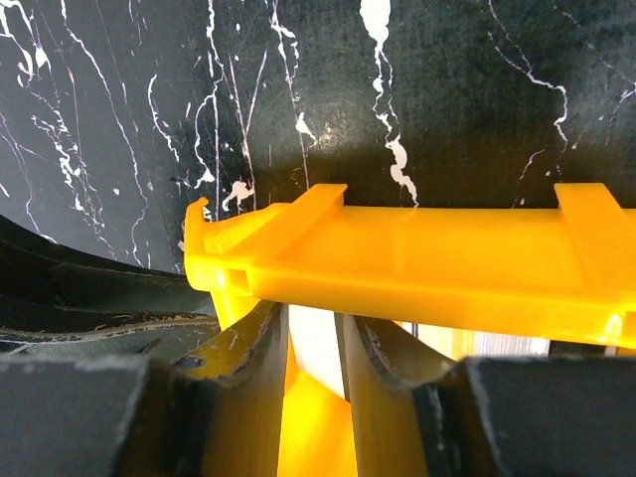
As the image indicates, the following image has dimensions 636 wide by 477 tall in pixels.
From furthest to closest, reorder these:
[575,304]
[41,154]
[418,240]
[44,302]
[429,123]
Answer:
[41,154] → [44,302] → [429,123] → [418,240] → [575,304]

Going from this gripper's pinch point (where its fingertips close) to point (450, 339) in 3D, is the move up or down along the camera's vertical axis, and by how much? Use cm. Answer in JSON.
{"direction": "down", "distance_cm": 1.9}

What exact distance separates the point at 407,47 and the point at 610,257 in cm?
9.2

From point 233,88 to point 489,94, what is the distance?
0.334ft

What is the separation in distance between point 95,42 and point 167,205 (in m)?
0.082

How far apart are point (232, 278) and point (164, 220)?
0.125 metres

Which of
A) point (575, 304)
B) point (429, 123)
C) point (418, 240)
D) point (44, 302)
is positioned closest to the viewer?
point (575, 304)

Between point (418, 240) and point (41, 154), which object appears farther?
point (41, 154)

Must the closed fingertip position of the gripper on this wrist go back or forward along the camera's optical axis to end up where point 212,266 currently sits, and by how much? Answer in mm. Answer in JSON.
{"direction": "back", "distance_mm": 40}

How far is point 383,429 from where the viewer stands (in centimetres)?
6.2

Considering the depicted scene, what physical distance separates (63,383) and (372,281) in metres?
0.070

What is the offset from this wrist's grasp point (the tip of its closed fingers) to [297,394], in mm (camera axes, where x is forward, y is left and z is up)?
(44, 10, -56)

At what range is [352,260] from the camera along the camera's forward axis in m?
0.110

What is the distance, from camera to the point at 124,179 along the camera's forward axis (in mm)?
211

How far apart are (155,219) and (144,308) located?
0.052m

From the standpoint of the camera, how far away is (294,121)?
161 mm

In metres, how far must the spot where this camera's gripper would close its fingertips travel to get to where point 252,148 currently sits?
0.073

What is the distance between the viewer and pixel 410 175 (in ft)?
0.505

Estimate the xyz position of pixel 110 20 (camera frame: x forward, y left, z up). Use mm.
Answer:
(172, 94, 99)

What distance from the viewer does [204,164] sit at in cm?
18.8

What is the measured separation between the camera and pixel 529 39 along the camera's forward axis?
0.121m

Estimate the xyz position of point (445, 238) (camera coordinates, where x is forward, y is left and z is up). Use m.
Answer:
(0.122, -0.039, 0.001)

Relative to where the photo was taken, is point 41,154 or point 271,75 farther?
point 41,154

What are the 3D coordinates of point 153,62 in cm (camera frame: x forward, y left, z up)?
(17.3, 7.6, 8.1)

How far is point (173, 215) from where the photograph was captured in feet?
0.688

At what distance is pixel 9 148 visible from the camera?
23.5 cm
